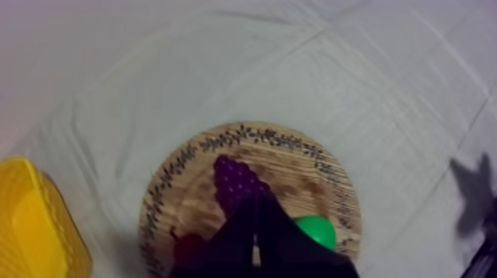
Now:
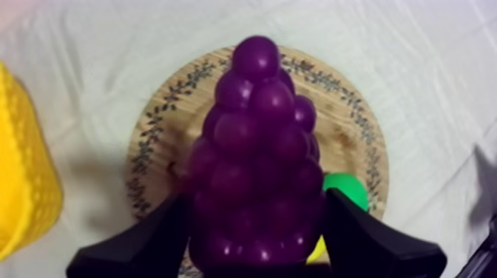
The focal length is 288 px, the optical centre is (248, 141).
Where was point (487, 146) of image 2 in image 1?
[465, 155]
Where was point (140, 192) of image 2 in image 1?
[151, 252]
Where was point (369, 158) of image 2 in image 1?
[337, 198]
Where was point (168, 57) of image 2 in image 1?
[160, 145]
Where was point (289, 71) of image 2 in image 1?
[256, 141]
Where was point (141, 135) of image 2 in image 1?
[148, 209]
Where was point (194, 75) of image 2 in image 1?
[182, 158]
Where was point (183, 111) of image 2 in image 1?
[177, 187]
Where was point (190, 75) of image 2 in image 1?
[178, 158]
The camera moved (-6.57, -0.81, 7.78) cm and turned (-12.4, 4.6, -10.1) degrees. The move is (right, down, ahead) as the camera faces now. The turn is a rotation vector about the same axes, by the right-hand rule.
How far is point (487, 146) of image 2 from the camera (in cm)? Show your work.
In image 1: (465, 155)
Lens distortion: too large to triangulate
Estimated depth ≈ 39.0 cm
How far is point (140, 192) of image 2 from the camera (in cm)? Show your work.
In image 1: (151, 252)
Lens distortion: too large to triangulate
Estimated depth ≈ 31.1 cm
